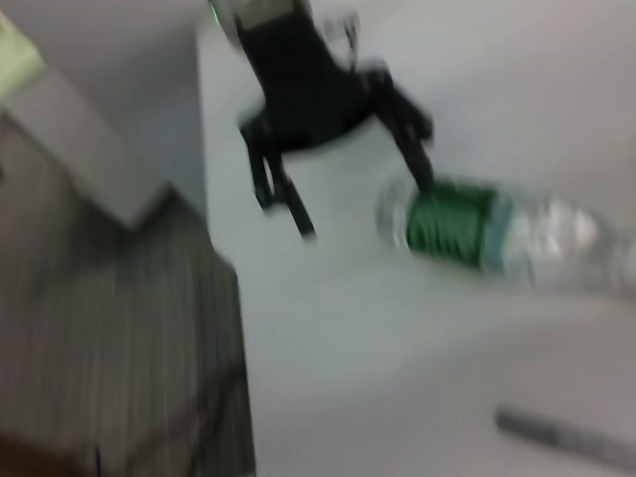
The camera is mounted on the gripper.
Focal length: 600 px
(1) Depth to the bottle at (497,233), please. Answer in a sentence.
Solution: The bottle at (497,233) appears at a camera distance of 0.371 m.
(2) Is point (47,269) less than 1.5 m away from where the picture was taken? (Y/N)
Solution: N.
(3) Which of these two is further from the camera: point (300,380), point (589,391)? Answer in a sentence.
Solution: Looking at point (300,380) and point (589,391), the one further back is point (300,380).
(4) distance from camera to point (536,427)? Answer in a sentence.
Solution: The camera's distance to point (536,427) comes out to 0.342 m.
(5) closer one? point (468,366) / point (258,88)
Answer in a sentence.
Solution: Comparing how far point (468,366) and point (258,88) are from the camera, the nearer is point (468,366).
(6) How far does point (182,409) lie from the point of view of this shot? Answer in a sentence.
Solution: Point (182,409) has a depth from the camera of 1.482 m.
